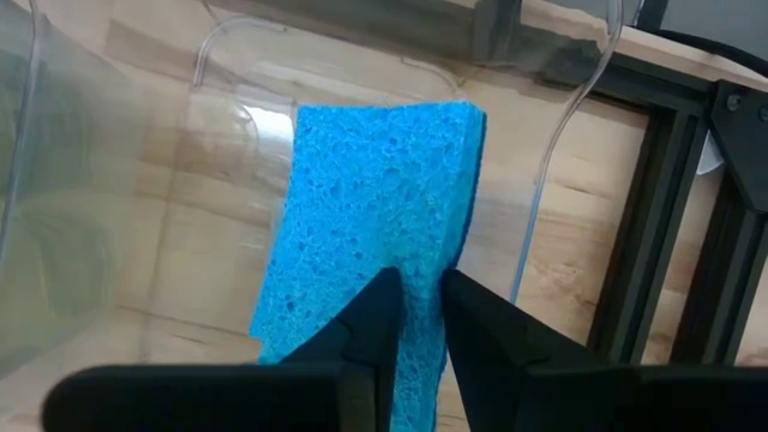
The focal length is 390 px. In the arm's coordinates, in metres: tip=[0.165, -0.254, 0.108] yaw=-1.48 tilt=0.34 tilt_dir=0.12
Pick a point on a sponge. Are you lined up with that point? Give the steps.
Sponge: at (377, 210)
Spot straight below the gripper: (421, 285)
Offset right in the picture ≈ -0.012 m
Offset up in the picture ≈ 0.021 m
Picture right, in the arm's axes = (cos(yaw), sin(yaw)) = (cos(-1.48), sin(-1.48)) = (0.091, -0.996)
Picture up, in the arm's axes = (-sin(yaw), cos(yaw)) = (0.996, 0.091)
Move = offset right × picture right + offset up × picture up = -0.012 × (0.091, -0.996) + 0.021 × (0.996, 0.091) = (0.020, 0.014) m
Target = tip + move = (0.165, -0.254) + (0.020, 0.014) = (0.185, -0.240) m
Length of the move = √(0.020² + 0.014²) = 0.024 m
Lined up (within 0.02 m)? 0.024 ≥ 0.02, so no
